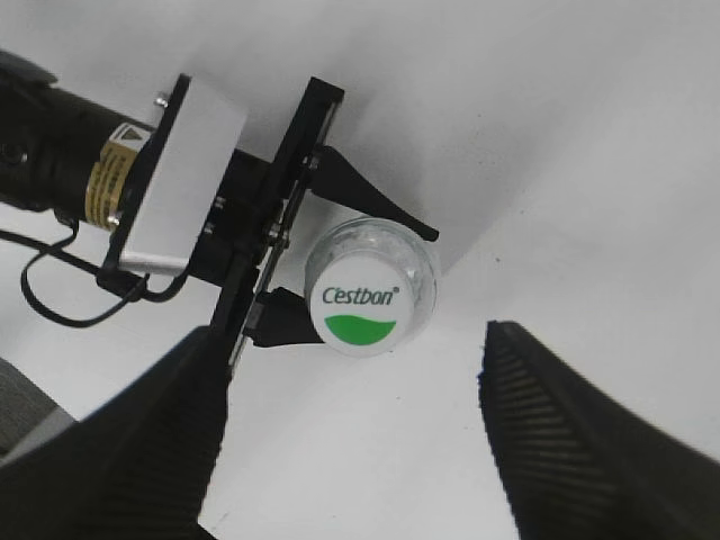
Comparing the point at 483,511 and the point at 336,160, the smaller distance from the camera belongs to the point at 336,160.
Looking at the point at 348,518 and the point at 214,109, what sits nearer the lens is the point at 214,109.
The distance from the camera to the point at 610,494 is 66 mm.
The point at 336,160 and the point at 214,109 sit about 80 mm from each other.
The distance between the lens and the point at 640,502 is 61 mm.
The point at 610,494 and the point at 640,502 sit about 5 mm from each other.
Along the camera's viewing axis, the point at 422,52 is 333 mm out.
Measured point to point, the point at 422,52 and the point at 483,511 are 281 mm apart.
